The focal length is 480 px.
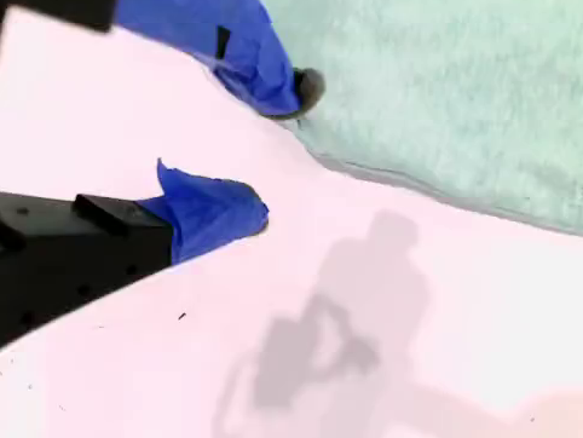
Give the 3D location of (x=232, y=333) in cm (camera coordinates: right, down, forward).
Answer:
(-2.3, 4.5, 18.5)

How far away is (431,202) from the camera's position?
14.7 cm

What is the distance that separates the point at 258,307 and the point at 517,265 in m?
0.09

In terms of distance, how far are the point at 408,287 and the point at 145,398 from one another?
134 millimetres

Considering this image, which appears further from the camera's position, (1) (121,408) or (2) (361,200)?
(1) (121,408)

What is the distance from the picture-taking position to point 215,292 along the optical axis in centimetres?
19.3

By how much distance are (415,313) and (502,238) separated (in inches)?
1.32

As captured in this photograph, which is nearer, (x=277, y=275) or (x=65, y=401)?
(x=277, y=275)

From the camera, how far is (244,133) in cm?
19.3

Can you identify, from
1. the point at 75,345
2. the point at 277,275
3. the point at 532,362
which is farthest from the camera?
the point at 75,345

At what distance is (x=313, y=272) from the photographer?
0.17 meters

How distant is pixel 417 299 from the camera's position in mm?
145

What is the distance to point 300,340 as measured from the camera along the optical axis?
0.17 meters

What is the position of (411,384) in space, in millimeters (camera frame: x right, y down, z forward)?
(36, 50, 142)

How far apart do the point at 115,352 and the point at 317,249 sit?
4.87 inches

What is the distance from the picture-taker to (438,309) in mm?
141

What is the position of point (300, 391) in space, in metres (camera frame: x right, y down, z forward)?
(0.003, 0.061, 0.164)

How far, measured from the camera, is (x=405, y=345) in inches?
5.71

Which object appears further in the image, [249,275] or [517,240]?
[249,275]

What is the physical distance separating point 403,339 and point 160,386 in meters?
0.12

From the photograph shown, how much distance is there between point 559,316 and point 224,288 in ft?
0.39

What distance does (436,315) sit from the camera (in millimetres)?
141

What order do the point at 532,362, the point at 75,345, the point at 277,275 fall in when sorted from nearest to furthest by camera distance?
1. the point at 532,362
2. the point at 277,275
3. the point at 75,345
